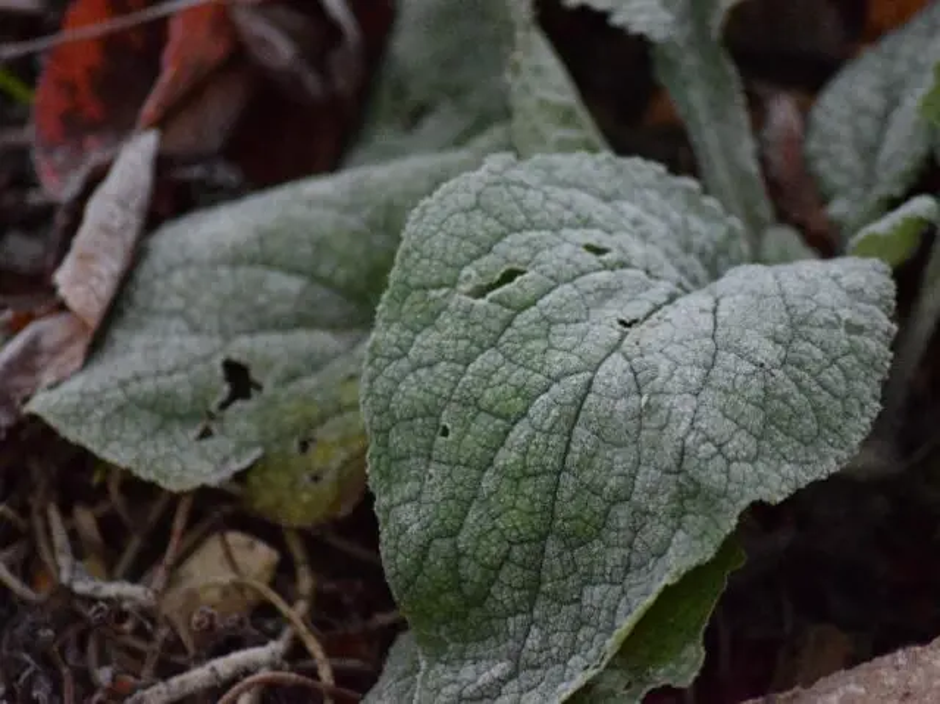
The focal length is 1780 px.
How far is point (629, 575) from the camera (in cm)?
27.8
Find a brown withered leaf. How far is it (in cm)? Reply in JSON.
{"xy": [109, 232], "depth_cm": 36.2}
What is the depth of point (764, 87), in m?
0.431
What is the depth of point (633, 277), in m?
0.308
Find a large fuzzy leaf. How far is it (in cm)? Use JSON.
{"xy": [248, 341], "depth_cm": 34.9}
